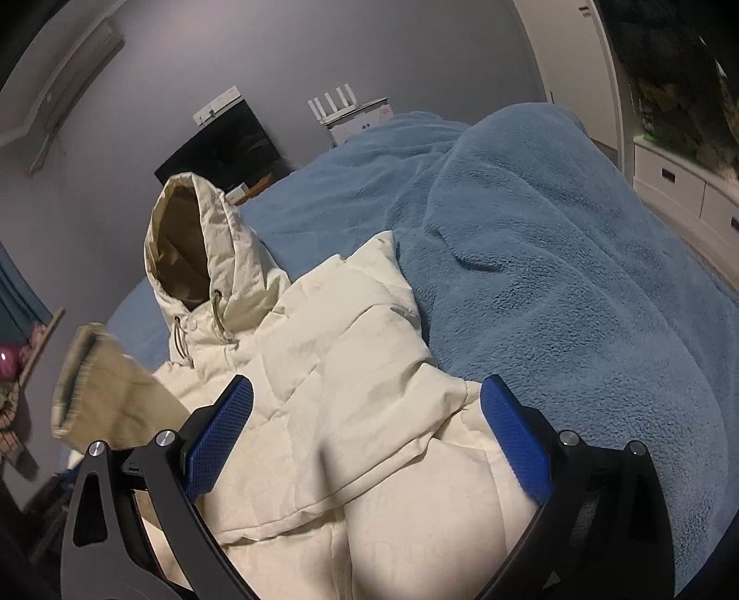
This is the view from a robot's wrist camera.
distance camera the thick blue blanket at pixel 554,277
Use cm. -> 15.0 centimeters, roughly.
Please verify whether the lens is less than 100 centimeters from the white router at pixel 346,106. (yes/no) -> No
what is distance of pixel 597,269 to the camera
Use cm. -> I'd say 15.0 centimeters.
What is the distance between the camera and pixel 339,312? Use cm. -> Depth: 23.2 centimeters.
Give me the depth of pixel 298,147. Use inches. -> Close to 58.4 inches.
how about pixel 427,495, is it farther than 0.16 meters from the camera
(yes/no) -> No
